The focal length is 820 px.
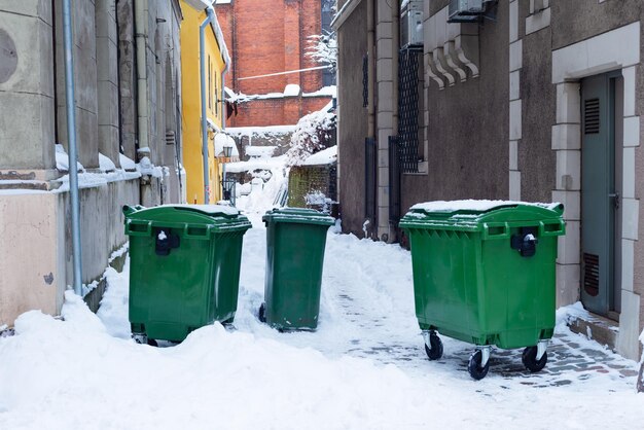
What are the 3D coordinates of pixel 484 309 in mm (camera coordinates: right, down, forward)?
(1194, 694, 6008)

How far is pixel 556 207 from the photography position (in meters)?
6.32

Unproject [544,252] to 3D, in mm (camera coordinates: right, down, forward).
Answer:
(1701, 287, 6227)

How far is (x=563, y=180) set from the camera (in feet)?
25.1

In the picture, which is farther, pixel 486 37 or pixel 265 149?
pixel 265 149

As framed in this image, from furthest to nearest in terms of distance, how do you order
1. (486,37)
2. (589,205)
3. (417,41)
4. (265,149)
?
1. (265,149)
2. (417,41)
3. (486,37)
4. (589,205)

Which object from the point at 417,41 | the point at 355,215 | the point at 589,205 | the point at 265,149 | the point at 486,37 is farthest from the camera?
the point at 265,149

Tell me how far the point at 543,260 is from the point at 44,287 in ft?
12.4

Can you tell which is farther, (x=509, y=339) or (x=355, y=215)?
(x=355, y=215)

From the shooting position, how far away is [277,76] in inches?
1821

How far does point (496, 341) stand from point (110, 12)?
6.42 meters

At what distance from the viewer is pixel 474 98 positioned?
10.6 metres

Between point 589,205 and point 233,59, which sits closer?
point 589,205

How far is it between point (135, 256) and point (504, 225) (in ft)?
9.73

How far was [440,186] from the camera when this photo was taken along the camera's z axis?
12.2 meters

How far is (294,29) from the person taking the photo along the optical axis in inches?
1807

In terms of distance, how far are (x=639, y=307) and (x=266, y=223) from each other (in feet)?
11.7

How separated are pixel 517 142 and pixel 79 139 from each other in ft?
14.9

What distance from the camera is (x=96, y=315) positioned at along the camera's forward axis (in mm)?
7074

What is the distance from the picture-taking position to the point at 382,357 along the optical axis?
22.5ft

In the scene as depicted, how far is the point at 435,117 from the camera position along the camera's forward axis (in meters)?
12.5

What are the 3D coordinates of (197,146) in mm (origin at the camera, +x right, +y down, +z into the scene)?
(-3859, -2112, 25172)

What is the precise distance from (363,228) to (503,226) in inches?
458
